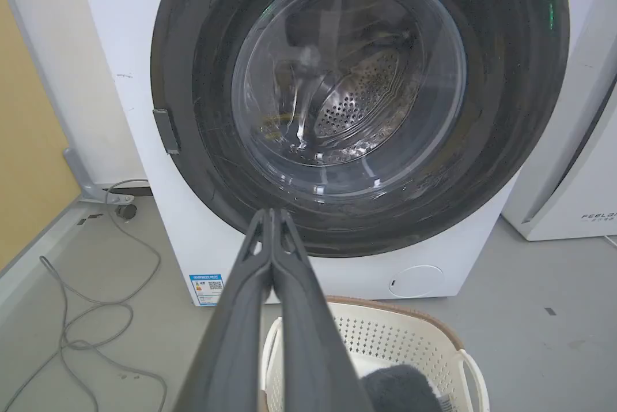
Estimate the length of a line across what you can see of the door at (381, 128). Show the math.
Actual size ~ 48.5 cm
Edge pixels: (158, 128), (544, 128)
Size in pixels = 544 - 158 = 386 px
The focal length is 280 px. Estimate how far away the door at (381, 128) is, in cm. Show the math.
Distance from the camera = focal length * actual size / size in pixels = 280 * 48.5 / 386 = 35.2 cm
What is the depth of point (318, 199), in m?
0.473
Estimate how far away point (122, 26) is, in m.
0.337
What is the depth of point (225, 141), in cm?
41.3
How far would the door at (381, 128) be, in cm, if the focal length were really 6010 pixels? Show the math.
Distance from the camera = focal length * actual size / size in pixels = 6010 * 48.5 / 386 = 755.1 cm
